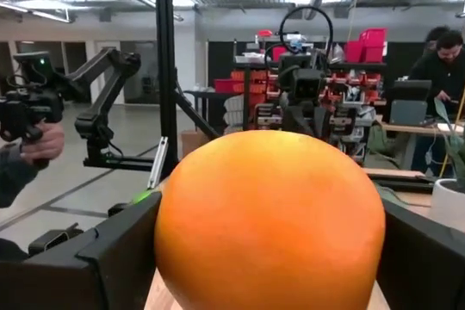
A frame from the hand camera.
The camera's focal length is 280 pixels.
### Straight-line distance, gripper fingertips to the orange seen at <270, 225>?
The gap is 4.0 cm.

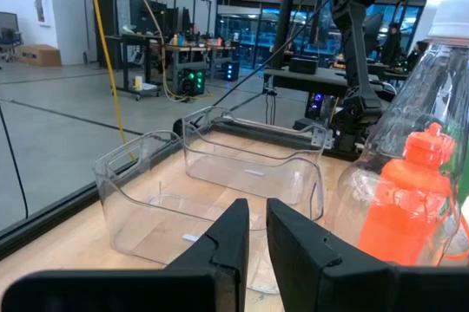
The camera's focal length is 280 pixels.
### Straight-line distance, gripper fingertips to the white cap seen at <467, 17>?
The gap is 16.0 cm.

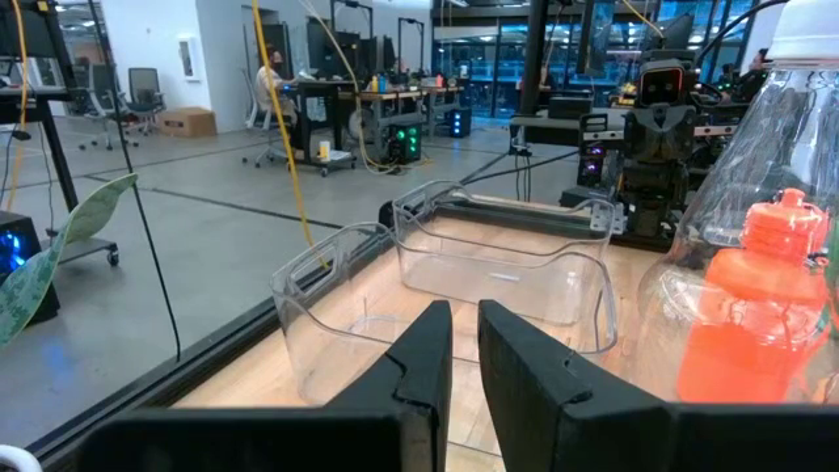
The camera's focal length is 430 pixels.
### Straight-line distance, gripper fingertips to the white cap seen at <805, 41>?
The gap is 16.0 cm.

